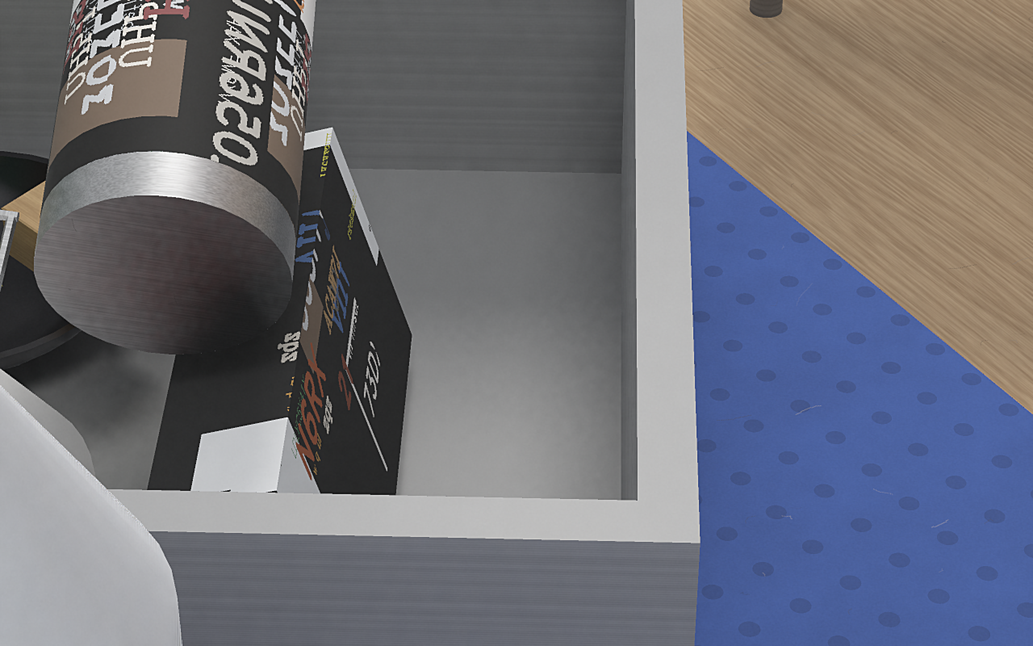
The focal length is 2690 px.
| deeper of the surface at (275, 123) and the surface at (512, 253) | the surface at (512, 253) |
| straight-line distance the surface at (669, 433) to the surface at (999, 201) | 1496 millimetres |
| nearer the camera, the surface at (999, 201) or the surface at (459, 480) | the surface at (459, 480) |
